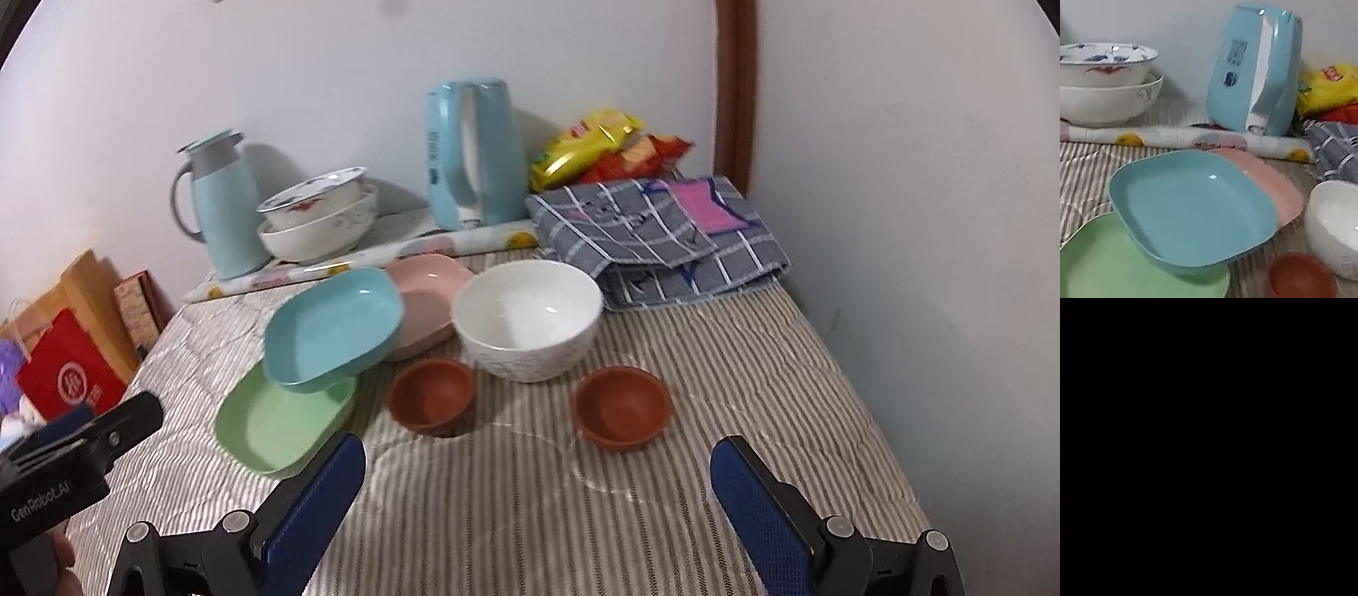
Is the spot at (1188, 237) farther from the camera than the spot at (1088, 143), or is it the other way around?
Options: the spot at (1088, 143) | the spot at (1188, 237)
the spot at (1088, 143)
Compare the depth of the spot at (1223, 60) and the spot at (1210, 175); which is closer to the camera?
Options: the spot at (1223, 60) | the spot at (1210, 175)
the spot at (1210, 175)
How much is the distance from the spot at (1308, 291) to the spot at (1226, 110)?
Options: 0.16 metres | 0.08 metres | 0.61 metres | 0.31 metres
0.31 metres
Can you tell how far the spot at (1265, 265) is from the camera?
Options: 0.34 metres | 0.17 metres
0.34 metres
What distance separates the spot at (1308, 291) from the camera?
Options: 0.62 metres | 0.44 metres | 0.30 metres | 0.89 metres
0.30 metres
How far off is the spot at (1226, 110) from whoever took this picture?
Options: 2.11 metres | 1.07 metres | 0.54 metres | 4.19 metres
0.54 metres
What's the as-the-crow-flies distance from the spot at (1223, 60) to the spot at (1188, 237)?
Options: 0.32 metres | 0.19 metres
0.32 metres
